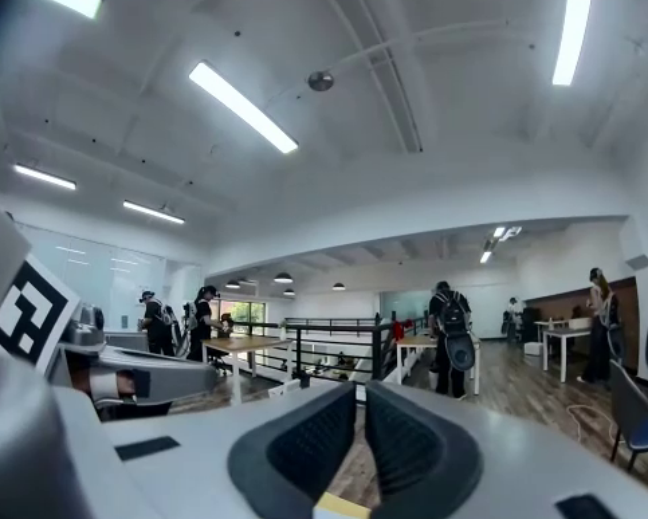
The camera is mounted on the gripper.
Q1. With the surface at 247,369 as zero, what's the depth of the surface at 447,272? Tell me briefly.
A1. Depth difference is 1.99 meters.

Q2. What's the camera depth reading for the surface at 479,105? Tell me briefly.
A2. It's roughly 1.69 meters from the lens.

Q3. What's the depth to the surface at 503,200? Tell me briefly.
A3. That's 1.81 meters.

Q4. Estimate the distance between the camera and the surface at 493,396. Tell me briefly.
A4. 1.67 meters or so.

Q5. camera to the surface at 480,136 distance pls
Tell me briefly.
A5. Somewhere near 2.09 meters.

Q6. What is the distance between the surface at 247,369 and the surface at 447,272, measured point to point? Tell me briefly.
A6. Best guess: 5.91 meters.

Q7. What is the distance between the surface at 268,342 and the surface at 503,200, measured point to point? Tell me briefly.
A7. About 3.61 meters apart.

